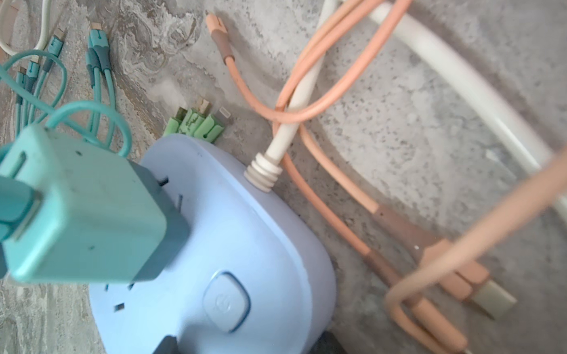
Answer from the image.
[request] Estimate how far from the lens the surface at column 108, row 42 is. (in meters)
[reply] 0.193 m
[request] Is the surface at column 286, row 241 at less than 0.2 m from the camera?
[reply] yes
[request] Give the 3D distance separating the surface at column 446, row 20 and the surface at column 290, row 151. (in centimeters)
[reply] 6.4 cm
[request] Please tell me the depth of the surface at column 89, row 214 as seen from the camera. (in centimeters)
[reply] 6.0 cm
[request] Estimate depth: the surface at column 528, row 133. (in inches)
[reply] 3.3 in
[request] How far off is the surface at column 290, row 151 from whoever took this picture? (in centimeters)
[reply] 11.6 cm
